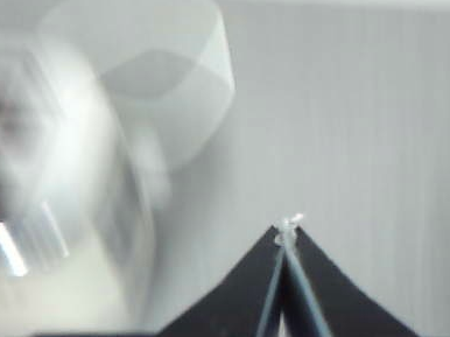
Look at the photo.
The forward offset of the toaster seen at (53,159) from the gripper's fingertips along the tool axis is 21.0 centimeters.
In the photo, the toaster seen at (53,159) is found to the left of the gripper.
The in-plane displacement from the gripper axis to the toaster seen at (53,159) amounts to 16.1 centimeters to the left and 7.1 centimeters down.
